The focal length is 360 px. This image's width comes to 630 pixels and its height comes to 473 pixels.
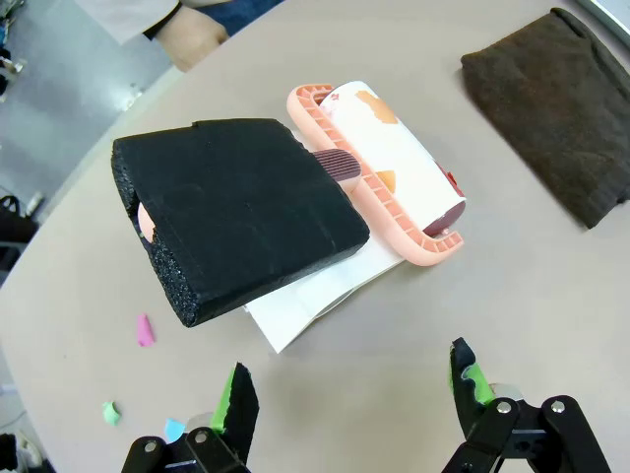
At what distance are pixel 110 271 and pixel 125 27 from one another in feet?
0.979

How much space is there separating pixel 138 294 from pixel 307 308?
0.159 metres

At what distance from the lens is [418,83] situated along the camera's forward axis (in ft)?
0.845

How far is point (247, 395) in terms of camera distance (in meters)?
0.116

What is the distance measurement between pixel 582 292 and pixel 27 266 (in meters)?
0.519

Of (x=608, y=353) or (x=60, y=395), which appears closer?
(x=608, y=353)

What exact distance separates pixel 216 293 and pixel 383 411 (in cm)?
16.9

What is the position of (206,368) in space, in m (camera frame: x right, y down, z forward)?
(-0.081, 0.094, 0.247)

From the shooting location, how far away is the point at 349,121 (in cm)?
20.0

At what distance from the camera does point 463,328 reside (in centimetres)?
22.1

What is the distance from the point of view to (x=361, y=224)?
0.151 metres

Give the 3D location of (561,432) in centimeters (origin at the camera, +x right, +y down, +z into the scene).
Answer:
(6.3, 4.8, 6.6)

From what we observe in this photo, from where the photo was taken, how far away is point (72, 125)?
110.7cm

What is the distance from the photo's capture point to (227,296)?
0.108 m

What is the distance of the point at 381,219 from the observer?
185mm

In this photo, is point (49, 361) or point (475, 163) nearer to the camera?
point (475, 163)

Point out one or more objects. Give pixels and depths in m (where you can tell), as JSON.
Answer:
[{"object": "black foam block", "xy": [235, 212], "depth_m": 0.123}, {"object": "white sheet", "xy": [315, 300]}, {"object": "lint roller", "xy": [394, 157], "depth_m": 0.191}]

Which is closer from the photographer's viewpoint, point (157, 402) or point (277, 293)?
point (277, 293)
